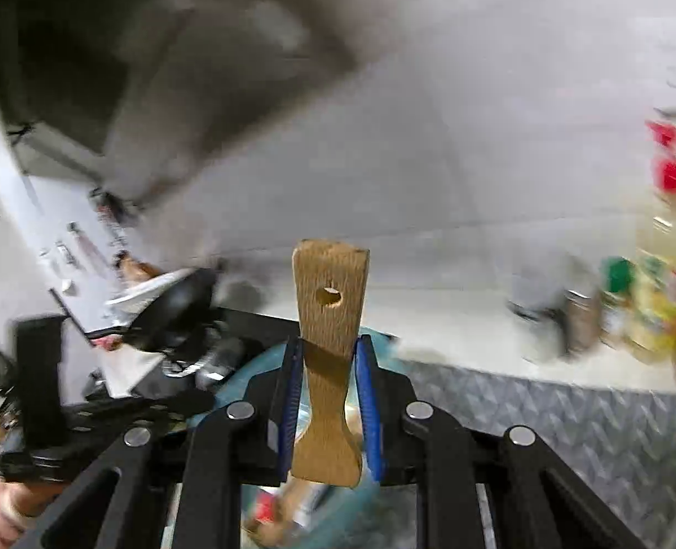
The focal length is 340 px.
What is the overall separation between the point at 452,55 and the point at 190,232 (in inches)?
36.03

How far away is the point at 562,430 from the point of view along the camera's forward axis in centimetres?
27.4

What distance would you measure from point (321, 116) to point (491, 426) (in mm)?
472

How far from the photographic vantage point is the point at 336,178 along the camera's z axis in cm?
52.2

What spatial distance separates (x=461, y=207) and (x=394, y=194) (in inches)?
4.02

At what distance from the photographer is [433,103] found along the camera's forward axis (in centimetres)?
35.6

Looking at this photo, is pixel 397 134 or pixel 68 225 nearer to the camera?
pixel 397 134

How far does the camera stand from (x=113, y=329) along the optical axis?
2.658ft

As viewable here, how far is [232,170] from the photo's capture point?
2.171ft

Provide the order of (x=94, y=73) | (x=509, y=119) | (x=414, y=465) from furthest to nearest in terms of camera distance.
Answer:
(x=94, y=73)
(x=509, y=119)
(x=414, y=465)

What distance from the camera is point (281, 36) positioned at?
1.005ft

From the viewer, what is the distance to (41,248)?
107.0cm

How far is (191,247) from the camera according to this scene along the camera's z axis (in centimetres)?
106.1

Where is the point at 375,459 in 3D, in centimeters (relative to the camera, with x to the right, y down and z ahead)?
(0.9, 4.4, 7.1)

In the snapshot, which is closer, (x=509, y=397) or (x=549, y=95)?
(x=549, y=95)

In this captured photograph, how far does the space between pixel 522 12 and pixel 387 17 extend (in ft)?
0.519

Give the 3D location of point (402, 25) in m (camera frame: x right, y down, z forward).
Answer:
(0.077, -0.284, 0.306)

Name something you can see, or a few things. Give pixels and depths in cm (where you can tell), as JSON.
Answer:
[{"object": "wooden spatula", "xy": [330, 305], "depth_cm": 11.4}, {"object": "yellow oil bottle", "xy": [666, 305]}, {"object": "tray", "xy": [274, 503]}, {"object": "grey chevron mat", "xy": [594, 437]}]
